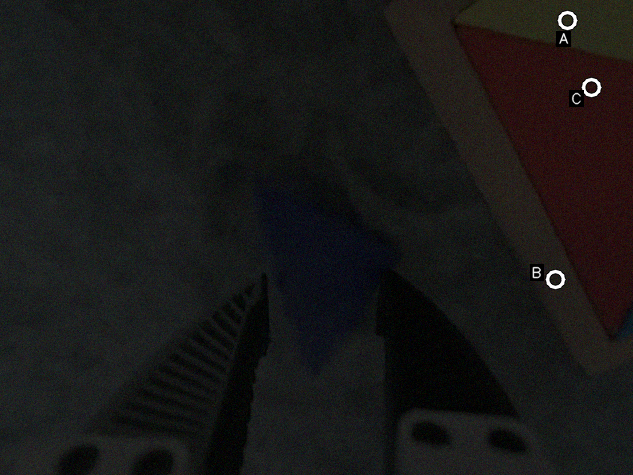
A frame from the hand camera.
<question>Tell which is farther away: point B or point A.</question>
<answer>point B</answer>
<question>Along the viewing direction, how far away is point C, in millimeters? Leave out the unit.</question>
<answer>96</answer>
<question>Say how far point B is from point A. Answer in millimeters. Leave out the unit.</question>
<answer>61</answer>
